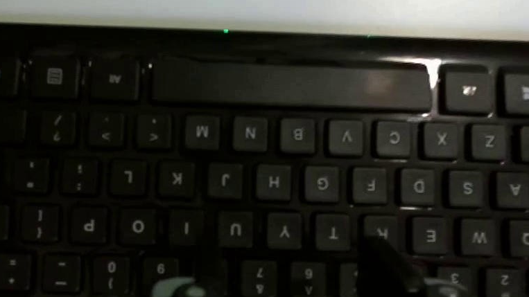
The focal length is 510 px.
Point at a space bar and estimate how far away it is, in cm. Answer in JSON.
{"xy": [291, 86], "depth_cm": 20.1}
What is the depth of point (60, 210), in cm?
19.7
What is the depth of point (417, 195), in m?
0.197
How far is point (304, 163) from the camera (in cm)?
20.0
